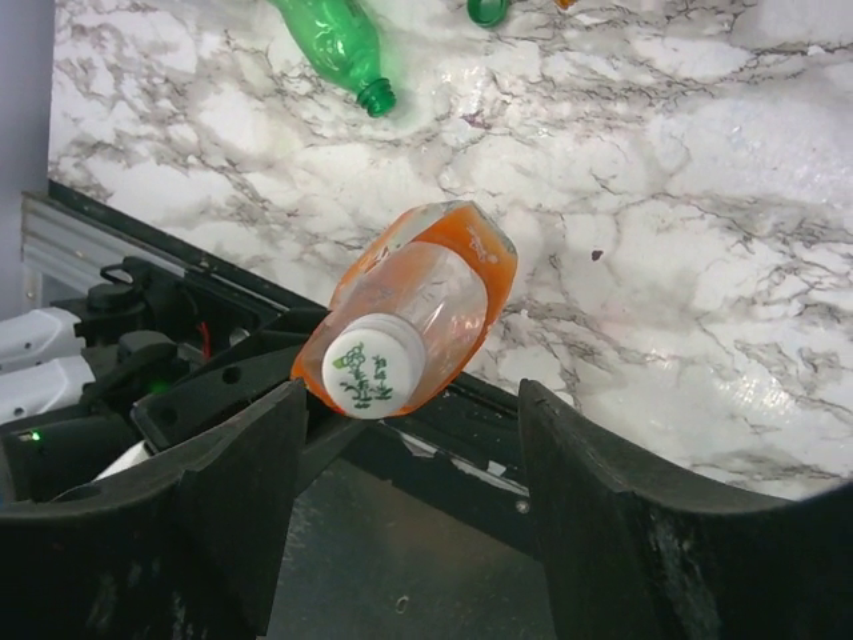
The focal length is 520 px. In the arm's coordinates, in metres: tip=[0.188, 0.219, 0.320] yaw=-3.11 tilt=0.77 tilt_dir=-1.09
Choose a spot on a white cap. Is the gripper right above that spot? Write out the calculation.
White cap: pixel (372, 368)
Where the gripper would land: (482, 343)
Error right in the picture ≈ -0.014 m
Error up in the picture ≈ 0.004 m
Picture right, in the arm's axes = (cos(yaw), sin(yaw)) = (cos(-3.11), sin(-3.11)) = (-1.000, -0.032)
Picture up, in the arm's axes = (-sin(yaw), cos(yaw)) = (0.032, -1.000)
Move = error right × picture right + error up × picture up = -0.014 × (-1.000, -0.032) + 0.004 × (0.032, -1.000) = (0.014, -0.004) m
New position = tip + move = (0.188, 0.219) + (0.014, -0.004) = (0.202, 0.215) m
Length of the move = √(0.014² + (-0.004)²) = 0.015 m
Lined up (within 0.02 m)? 0.015 < 0.02, so yes
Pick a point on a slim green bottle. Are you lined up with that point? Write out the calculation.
Slim green bottle: pixel (336, 38)
Where the gripper would land: (482, 343)
Error right in the picture ≈ -0.176 m
Error up in the picture ≈ 0.193 m
Picture right, in the arm's axes = (cos(yaw), sin(yaw)) = (cos(-3.11), sin(-3.11)) = (-1.000, -0.032)
Picture up, in the arm's axes = (-sin(yaw), cos(yaw)) = (0.032, -1.000)
Move = error right × picture right + error up × picture up = -0.176 × (-1.000, -0.032) + 0.193 × (0.032, -1.000) = (0.182, -0.187) m
New position = tip + move = (0.188, 0.219) + (0.182, -0.187) = (0.370, 0.032) m
Length of the move = √(0.182² + (-0.187)²) = 0.261 m
Lined up (within 0.02 m)? 0.261 ≥ 0.02, so no
